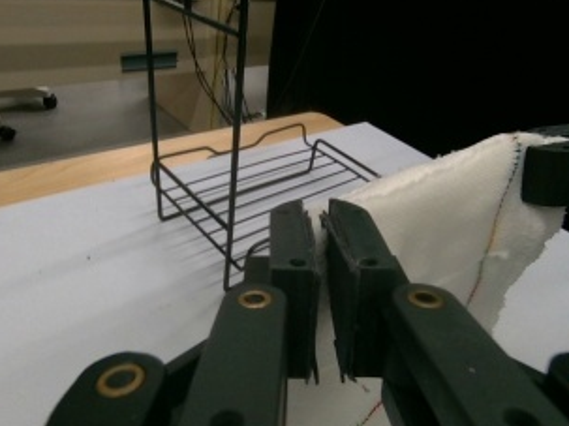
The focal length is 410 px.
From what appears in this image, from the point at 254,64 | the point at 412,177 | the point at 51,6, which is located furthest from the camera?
the point at 254,64

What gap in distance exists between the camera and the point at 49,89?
1.96 m

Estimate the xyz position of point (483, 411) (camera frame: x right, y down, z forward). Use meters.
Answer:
(0.020, 0.020, 0.042)

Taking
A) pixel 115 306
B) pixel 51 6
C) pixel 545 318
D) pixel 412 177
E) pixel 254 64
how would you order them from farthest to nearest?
pixel 254 64
pixel 51 6
pixel 545 318
pixel 115 306
pixel 412 177

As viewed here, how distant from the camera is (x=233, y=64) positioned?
1.66 m

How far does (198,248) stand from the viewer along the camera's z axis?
354mm

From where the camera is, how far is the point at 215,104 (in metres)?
1.70

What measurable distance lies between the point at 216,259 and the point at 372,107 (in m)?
1.32

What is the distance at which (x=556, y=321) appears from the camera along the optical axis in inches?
13.78

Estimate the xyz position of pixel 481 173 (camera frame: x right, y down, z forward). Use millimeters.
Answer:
(72, -14, 150)

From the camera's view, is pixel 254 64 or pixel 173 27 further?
pixel 254 64

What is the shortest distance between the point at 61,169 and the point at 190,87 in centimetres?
138.5

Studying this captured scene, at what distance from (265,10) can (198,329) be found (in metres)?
1.58

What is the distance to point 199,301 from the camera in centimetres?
30.7

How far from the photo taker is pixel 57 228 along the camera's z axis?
0.34 m

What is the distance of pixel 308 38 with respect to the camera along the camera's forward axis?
138.3 cm

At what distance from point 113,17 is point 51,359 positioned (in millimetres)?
1322

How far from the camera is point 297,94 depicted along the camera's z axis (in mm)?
1518

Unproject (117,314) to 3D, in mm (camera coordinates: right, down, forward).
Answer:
(-119, 72, 286)

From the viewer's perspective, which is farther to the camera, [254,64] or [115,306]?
[254,64]

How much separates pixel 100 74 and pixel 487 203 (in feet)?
4.81

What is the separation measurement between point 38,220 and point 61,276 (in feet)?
0.25

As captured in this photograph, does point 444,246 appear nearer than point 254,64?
Yes
